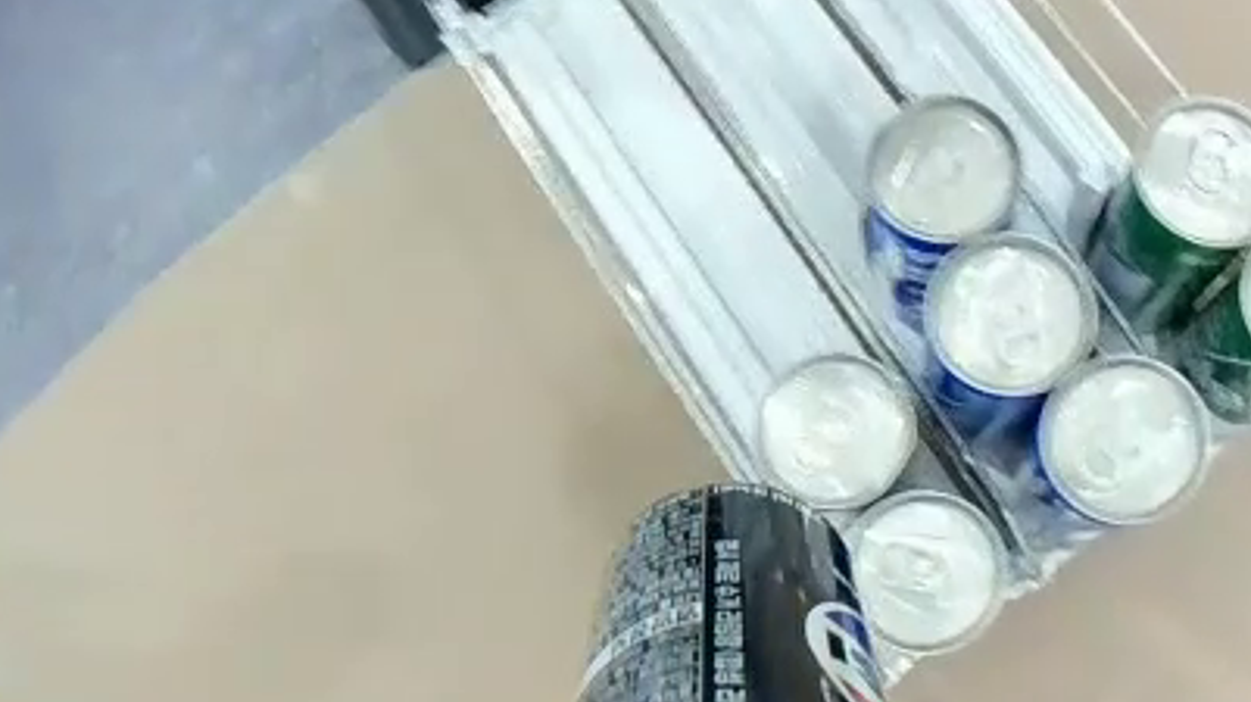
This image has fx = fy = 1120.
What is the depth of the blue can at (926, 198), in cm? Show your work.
Actual size ≈ 4.3 cm
Opposite edges: (871, 151), (971, 236)
Apparent size = √((971 − 871)² + (236 − 151)²) = 131 px
Depth = focal length × actual size ÷ apparent size = 1120 × 4.3 ÷ 131 = 36.8 cm
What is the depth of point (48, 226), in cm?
161.7
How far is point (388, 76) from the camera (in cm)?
154.9
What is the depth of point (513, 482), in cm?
50.4
